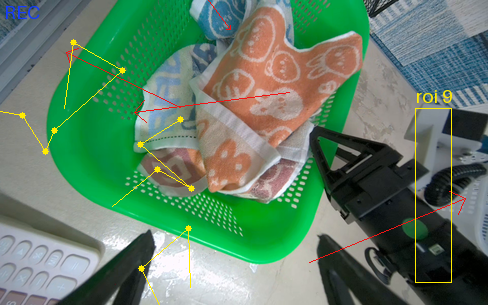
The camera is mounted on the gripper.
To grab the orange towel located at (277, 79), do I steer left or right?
That's right.

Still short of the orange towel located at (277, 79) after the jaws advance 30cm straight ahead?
No

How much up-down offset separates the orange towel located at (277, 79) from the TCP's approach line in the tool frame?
Target offset 6.2cm up.

